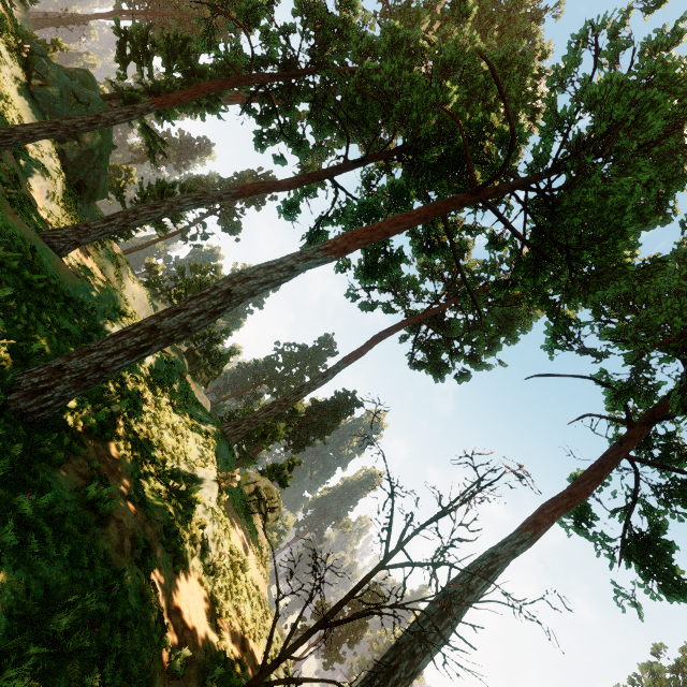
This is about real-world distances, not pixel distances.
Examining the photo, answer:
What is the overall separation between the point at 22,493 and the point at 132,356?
2.93 meters

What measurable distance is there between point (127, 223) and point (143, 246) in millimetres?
45609

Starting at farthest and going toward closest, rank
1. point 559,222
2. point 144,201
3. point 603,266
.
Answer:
point 144,201 > point 559,222 > point 603,266

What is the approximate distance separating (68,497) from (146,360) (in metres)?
10.0

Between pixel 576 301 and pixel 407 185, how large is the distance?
10139mm

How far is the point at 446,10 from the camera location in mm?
36719

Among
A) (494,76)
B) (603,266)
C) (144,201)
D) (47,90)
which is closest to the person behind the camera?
(494,76)

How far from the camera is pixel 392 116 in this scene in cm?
1639

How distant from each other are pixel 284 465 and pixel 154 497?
67.7 feet

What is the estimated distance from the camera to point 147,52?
22859 mm

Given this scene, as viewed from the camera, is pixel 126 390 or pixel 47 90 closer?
pixel 126 390

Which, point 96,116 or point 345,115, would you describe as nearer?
point 96,116

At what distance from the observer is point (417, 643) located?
8.31m

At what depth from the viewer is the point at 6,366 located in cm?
705

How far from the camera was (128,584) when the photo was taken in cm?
602

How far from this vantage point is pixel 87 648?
15.4ft

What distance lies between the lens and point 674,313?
535 inches

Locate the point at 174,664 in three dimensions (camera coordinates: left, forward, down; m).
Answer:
(3.06, 6.21, 5.81)

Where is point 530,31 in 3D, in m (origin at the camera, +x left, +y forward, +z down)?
(-22.07, 40.47, -36.74)

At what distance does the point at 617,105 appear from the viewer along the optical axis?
345 inches

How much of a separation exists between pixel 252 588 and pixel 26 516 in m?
9.53

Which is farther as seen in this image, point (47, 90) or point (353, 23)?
point (47, 90)

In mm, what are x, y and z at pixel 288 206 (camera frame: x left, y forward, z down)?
(3088, 19188, -7645)
